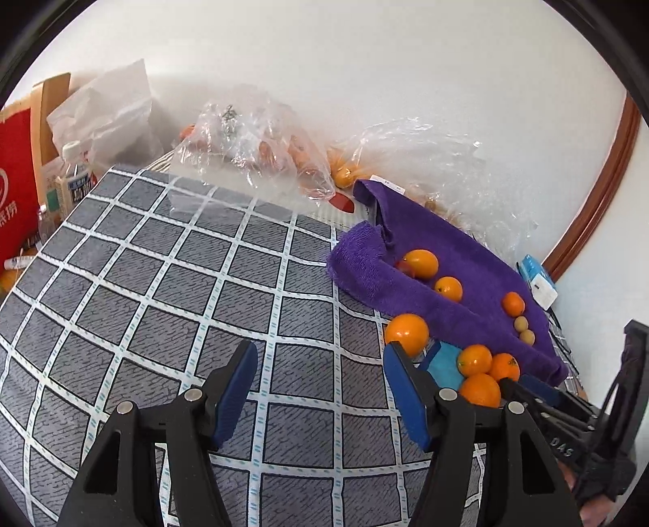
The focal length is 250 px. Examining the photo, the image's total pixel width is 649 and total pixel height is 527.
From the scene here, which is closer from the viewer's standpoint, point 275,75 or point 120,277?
point 120,277

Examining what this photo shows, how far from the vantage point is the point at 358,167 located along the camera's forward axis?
0.36 meters

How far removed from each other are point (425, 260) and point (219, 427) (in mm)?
234

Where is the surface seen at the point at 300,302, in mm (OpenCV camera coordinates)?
(-14, 15, 176)

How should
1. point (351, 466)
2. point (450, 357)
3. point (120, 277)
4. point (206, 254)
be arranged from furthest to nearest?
point (450, 357)
point (206, 254)
point (120, 277)
point (351, 466)

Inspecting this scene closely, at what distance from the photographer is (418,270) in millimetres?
240

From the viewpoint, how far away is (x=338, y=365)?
149mm

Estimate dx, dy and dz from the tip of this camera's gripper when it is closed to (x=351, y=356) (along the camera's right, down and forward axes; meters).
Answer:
(0.021, 0.016, 0.031)

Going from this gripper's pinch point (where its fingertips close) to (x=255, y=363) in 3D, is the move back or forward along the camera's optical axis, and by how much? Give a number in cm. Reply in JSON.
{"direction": "back", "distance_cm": 2.6}

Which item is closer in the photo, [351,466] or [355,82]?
[351,466]

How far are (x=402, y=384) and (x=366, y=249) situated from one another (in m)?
0.12

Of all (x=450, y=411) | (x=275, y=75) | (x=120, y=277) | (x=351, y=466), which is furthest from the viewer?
(x=275, y=75)

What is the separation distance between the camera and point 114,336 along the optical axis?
0.10 meters

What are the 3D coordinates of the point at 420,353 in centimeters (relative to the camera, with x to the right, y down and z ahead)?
(7.3, 5.3, 16.8)

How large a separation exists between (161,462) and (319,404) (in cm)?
9.3

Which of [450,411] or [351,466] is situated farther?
[351,466]

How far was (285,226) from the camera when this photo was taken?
22.6 cm

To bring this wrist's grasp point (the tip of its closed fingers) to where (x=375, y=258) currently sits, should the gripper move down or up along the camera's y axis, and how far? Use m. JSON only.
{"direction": "up", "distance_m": 0.052}

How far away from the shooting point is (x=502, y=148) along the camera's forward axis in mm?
365

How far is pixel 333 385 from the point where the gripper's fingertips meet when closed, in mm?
29

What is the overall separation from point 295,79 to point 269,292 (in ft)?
1.27

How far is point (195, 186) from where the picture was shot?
0.20 m

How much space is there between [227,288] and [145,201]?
12.2 centimetres

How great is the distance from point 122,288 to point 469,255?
1.437 ft

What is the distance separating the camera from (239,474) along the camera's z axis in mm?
87

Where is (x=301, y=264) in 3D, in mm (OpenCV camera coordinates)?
(-16, -13, 203)

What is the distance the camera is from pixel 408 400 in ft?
0.26
